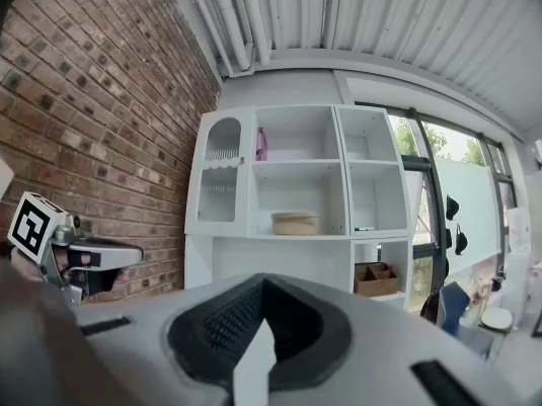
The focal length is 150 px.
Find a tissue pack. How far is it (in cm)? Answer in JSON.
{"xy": [297, 223], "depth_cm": 62.6}
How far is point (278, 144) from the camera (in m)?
0.93
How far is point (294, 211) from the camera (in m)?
0.84
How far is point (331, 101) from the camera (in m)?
1.05
